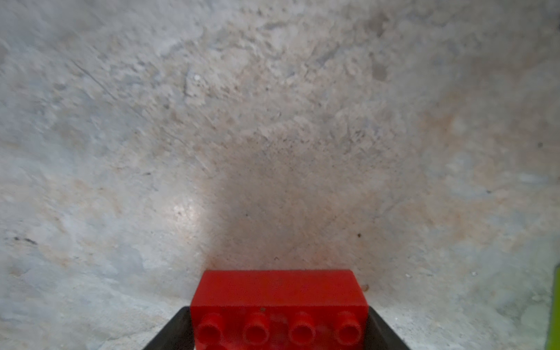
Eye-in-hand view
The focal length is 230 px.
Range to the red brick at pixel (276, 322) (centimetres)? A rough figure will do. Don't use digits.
Eight centimetres.
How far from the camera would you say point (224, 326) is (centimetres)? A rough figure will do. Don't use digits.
Eight centimetres.
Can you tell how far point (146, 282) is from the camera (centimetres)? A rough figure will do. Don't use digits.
Ten centimetres.
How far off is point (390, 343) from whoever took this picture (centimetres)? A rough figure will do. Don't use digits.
Seven centimetres.
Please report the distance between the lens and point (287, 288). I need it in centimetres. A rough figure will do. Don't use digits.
Nine centimetres.
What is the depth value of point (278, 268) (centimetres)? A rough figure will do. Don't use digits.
Ten centimetres.
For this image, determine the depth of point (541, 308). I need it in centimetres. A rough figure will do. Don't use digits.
Eleven centimetres.
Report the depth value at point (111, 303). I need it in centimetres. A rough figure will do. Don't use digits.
Ten centimetres.
